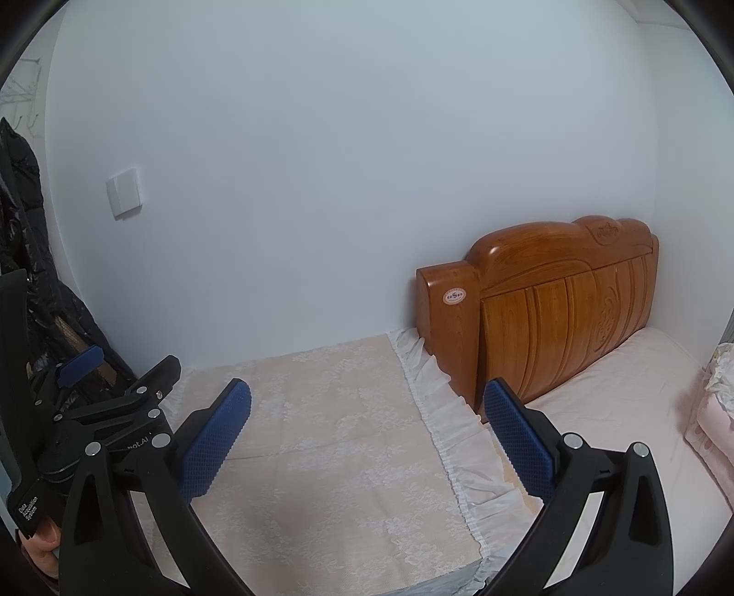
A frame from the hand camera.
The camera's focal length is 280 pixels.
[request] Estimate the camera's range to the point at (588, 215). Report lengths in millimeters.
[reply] 724 millimeters.
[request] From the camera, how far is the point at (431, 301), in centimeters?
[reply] 61.2 centimeters.
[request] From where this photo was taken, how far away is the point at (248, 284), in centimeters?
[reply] 59.3 centimeters.
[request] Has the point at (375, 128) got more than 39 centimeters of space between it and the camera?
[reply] Yes.
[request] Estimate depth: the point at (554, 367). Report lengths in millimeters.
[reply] 761 millimeters.
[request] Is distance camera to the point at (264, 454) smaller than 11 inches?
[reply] No.
